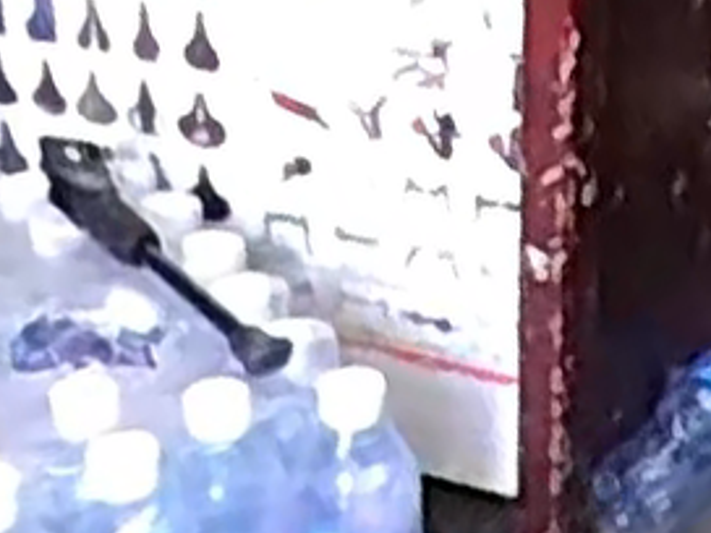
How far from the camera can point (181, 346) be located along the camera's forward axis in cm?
97.3

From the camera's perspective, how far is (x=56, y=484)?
858 millimetres

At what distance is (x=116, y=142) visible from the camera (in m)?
1.172

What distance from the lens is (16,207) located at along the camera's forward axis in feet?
3.688

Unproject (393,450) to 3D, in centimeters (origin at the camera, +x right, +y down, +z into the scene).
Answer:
(1.9, 9.2, 93.4)

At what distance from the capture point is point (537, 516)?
3.520 feet

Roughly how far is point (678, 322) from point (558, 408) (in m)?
0.338

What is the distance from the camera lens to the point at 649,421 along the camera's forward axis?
1169 mm

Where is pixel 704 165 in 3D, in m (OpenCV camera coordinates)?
(0.241, -0.070, 1.267)

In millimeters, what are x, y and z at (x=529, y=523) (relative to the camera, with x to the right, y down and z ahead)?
(101, 149, 1074)

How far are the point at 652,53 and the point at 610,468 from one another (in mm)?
257

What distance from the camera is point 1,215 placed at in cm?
111.4

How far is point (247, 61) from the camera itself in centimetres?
111.3

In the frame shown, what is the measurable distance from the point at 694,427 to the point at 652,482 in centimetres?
6.5

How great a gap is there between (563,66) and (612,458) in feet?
0.967

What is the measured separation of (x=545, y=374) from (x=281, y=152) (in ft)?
0.713

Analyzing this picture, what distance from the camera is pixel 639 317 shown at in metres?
1.306
